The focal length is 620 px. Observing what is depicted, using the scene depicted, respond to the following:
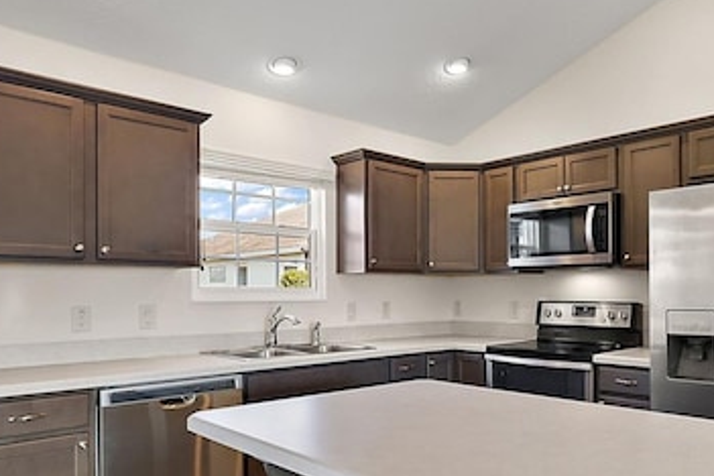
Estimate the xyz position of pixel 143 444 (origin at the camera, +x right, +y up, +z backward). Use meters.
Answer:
(-0.92, -0.92, -2.83)

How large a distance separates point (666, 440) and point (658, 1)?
3.45 meters

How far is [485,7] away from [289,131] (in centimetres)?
147

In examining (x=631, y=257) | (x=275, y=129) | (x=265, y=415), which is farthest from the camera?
(x=275, y=129)

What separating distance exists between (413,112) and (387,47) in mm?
759

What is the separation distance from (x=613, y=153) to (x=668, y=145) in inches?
14.1

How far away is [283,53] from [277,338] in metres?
1.72

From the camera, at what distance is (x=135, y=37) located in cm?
346

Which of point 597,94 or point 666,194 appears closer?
point 666,194

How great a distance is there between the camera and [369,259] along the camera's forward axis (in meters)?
4.16

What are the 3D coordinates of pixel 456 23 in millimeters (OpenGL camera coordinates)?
(611, 1261, -3724)

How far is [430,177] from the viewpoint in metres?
4.49

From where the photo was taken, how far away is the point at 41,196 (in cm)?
297

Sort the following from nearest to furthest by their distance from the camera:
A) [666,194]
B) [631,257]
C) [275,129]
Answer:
[666,194] → [631,257] → [275,129]

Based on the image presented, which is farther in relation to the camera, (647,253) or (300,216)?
(300,216)

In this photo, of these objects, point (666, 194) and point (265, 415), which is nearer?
point (265, 415)

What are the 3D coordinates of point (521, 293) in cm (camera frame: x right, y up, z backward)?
(125, -42, -448)

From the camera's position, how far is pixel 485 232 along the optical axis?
14.5 feet

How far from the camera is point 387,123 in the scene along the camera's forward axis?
4608 mm

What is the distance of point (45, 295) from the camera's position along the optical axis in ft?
10.6

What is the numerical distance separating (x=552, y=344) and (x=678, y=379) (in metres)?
1.10

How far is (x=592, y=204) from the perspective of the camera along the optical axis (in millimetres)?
3635

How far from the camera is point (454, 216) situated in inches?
176
